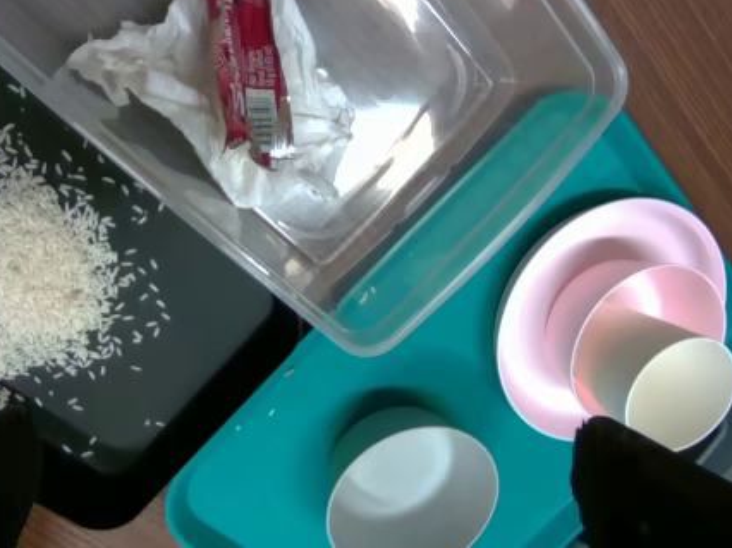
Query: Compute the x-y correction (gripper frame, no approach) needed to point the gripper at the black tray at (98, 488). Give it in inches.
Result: 5.4 inches left / 9.0 inches down
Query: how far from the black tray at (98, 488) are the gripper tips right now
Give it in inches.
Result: 12.7 inches
